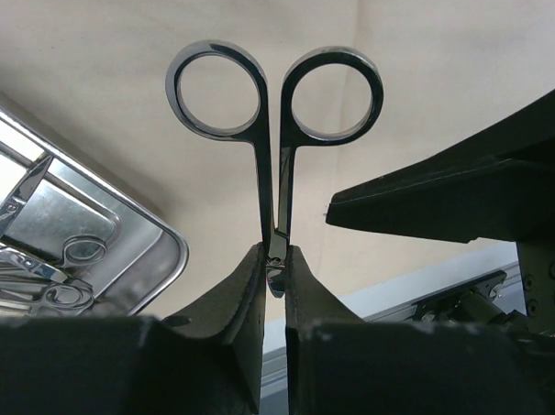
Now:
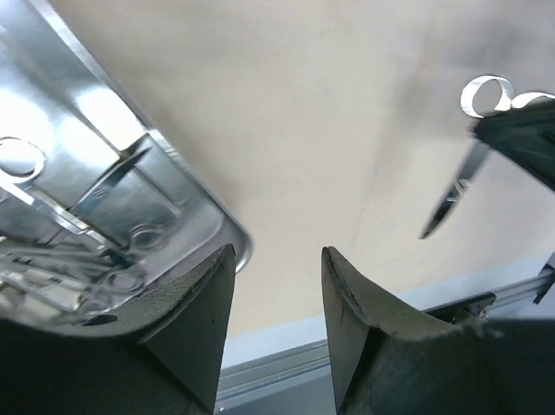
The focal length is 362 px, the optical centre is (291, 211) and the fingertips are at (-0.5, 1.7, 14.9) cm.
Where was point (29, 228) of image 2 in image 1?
out of view
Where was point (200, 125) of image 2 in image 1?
[110, 125]
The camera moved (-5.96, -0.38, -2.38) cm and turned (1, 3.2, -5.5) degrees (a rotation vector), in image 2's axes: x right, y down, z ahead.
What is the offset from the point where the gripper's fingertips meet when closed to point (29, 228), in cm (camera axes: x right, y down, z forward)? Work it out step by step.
Match in image 1: out of view, so can't triangulate
Estimated depth ≈ 23.3 cm
Right of the camera ≈ -17.1 cm
Down from the camera ≈ 1.1 cm
Offset = (right, down, depth) − fingertips = (-17.1, 1.1, 23.3) − (-0.5, 1.7, 14.9) = (-16.6, -0.6, 8.4) cm
Is that point where the fingertips would close? no
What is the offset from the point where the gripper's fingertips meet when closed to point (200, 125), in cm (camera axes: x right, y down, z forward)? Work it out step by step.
Match in image 1: (110, 125)
Lens distortion: small
Corrected for the turn = (110, 125) rotated by (-1, -3.2, 5.5) degrees = (94, 111)
Parallax in x = 94 − 200 = -106 px
Pixels from centre = 94 − 291 = -197 px
Depth = (focal length × move right − pixels from centre × move ahead) / parallax = (362 × (-5.96) − (-197) × (-2.38)) / (-106) = (-2157.52 − 468.86) / (-106) = -2626.38 / (-106) = 24.8 cm
Right of the camera = (x − centre x) × depth / focal length = (200 − 291) × 24.8 / 362 = -6.2 cm
Down from the camera = (y − centre y) × depth / focal length = (125 − 211) × 24.8 / 362 = -5.9 cm
Offset = (right, down, depth) − fingertips = (-6.2, -5.9, 24.8) − (-0.5, 1.7, 14.9) = (-5.7, -7.6, 9.9) cm
Is that point where the fingertips would close? no
